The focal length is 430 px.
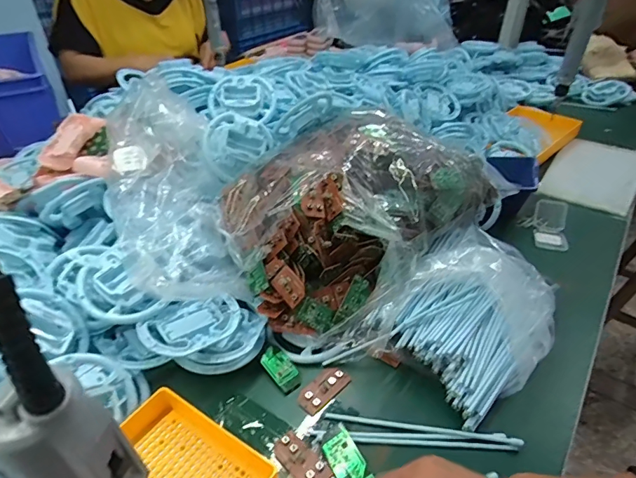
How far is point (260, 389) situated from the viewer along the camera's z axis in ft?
1.539

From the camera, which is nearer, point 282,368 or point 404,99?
point 282,368

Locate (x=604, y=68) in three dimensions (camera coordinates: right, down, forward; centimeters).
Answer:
(66.5, -39.5, 99.5)

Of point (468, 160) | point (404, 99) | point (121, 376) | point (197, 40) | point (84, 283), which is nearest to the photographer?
point (121, 376)

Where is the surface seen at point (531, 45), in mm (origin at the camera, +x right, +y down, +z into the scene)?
(545, -494, 1098)

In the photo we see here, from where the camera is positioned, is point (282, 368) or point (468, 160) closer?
point (282, 368)

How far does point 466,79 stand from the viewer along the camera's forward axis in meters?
0.939

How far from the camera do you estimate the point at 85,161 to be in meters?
0.562

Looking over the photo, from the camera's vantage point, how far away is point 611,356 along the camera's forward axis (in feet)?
4.419

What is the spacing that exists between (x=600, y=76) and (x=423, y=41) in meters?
0.424

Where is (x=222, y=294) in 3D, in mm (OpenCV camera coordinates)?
(-113, 66, 506)

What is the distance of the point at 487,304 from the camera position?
50.1cm

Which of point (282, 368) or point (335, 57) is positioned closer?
point (282, 368)

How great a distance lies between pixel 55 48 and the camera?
1219 mm

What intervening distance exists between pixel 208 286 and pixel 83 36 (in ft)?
3.497

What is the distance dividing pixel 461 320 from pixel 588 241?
1.084 feet

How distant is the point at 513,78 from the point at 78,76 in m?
1.164

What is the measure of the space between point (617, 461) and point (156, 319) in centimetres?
127.1

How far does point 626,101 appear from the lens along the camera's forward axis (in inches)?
37.50

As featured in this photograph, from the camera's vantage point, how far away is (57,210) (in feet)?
1.797

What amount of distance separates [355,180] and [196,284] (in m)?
0.232

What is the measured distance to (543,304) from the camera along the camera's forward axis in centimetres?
51.3

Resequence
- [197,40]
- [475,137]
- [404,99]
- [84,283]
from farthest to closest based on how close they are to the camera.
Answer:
[197,40] → [475,137] → [404,99] → [84,283]
